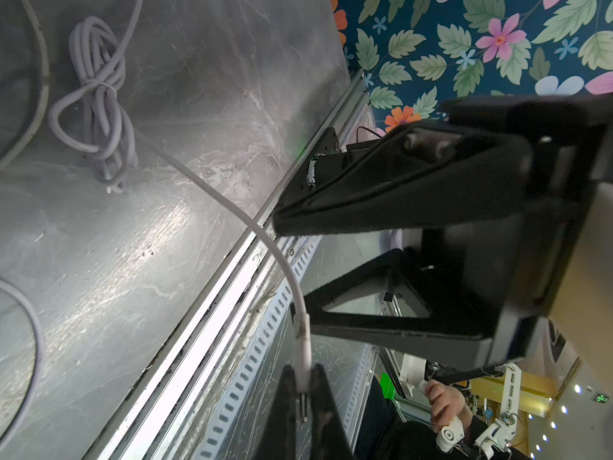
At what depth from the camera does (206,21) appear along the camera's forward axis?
266 mm

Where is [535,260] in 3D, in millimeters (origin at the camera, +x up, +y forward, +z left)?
(-10, 89, -80)

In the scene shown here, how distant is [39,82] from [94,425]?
23.3cm

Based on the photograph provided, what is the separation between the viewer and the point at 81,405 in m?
0.189

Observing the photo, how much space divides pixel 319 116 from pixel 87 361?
420mm

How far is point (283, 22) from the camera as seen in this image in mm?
363

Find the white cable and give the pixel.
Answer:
(231, 207)

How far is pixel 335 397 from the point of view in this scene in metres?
0.505

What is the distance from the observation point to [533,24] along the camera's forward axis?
1.394ft

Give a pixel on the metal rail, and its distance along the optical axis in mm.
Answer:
(208, 319), 275 mm

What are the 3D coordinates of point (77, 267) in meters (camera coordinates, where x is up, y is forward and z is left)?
(-0.025, 0.186, 0.165)

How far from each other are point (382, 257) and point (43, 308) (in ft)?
0.730

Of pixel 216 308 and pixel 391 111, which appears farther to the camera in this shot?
pixel 391 111

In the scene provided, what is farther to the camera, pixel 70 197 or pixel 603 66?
pixel 603 66

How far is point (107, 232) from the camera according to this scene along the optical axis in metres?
0.200

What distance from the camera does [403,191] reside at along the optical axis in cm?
7.7

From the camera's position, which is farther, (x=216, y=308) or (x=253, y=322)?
(x=253, y=322)

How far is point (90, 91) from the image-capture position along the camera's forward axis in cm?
18.5

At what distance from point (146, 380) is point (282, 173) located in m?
0.267
